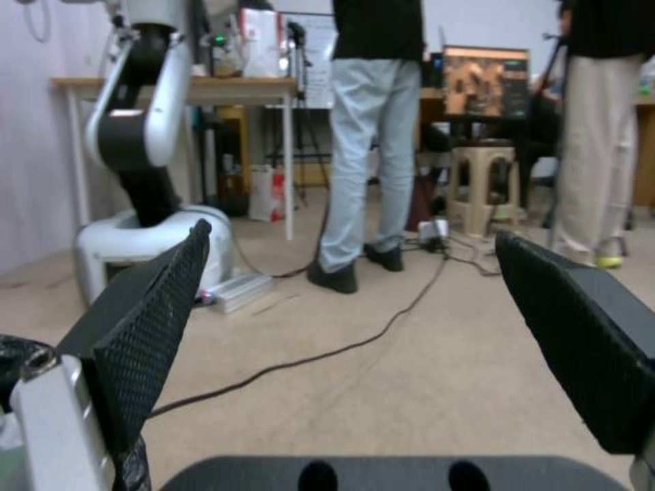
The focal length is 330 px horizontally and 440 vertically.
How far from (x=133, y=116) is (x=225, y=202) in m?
1.685

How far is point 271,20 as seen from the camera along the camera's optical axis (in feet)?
6.074

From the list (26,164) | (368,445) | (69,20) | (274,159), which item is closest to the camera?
(368,445)

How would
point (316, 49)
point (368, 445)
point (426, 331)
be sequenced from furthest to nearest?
point (316, 49) → point (426, 331) → point (368, 445)

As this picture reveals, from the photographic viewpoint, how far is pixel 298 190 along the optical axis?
3548 mm

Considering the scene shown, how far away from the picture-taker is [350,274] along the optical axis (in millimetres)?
1314

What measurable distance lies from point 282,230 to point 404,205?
0.967 metres

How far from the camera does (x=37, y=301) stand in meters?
1.277

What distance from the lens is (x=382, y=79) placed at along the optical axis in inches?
49.68

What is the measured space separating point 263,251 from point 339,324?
0.831 metres

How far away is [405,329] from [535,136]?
61.77 inches

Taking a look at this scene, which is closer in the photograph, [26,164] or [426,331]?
[426,331]

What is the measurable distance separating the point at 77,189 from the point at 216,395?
1.724 m

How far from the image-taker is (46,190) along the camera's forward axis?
5.764 feet

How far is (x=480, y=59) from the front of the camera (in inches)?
79.38

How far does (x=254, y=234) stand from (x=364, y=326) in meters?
1.203

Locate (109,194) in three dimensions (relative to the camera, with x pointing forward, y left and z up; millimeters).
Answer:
(2317, 1528, 270)

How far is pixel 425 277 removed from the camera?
1439 mm

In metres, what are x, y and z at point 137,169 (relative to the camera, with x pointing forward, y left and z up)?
(1.088, 0.625, 0.187)

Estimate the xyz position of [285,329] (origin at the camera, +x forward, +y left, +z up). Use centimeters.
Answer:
(107.3, 13.9, -20.0)

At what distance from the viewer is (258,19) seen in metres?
1.847

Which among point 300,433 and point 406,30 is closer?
point 300,433

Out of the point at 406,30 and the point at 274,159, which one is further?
the point at 274,159
